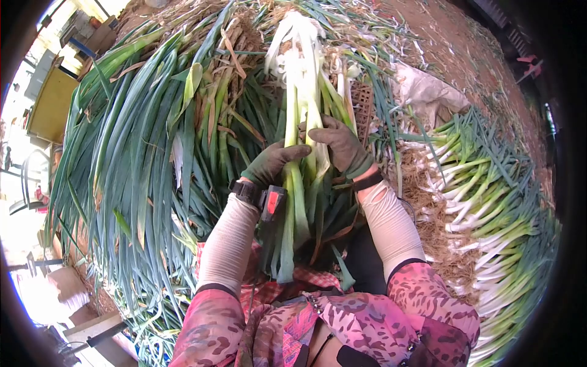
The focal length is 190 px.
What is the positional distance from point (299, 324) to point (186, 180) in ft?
1.373

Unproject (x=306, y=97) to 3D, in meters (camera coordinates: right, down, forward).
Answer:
(0.052, -0.162, 0.359)

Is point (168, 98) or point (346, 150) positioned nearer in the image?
point (346, 150)

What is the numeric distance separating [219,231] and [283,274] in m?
0.157

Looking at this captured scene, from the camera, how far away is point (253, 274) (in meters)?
0.356

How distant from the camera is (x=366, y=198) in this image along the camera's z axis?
331 millimetres

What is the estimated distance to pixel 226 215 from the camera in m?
0.321

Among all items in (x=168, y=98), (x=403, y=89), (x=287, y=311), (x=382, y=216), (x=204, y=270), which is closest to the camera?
(x=287, y=311)

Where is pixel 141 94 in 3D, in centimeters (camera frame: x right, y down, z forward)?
(-31.3, -18.3, 30.3)

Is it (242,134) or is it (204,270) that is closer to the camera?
(204,270)

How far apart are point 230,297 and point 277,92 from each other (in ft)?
2.097

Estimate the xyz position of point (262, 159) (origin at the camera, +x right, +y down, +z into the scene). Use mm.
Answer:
(-36, -32, 354)

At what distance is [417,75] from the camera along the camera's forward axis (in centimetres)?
77.4

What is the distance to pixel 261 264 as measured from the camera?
0.375 meters

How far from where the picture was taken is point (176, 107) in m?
0.368

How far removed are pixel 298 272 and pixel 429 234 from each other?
0.612 m

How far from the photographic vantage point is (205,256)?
0.285m

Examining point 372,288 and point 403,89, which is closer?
point 372,288

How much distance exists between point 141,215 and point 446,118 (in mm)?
1602

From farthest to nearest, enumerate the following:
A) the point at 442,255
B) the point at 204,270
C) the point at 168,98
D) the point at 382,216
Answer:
the point at 442,255 > the point at 168,98 > the point at 382,216 > the point at 204,270

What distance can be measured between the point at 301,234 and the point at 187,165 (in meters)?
0.320

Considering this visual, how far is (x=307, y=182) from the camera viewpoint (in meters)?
0.407

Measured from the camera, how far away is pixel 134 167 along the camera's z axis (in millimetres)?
301
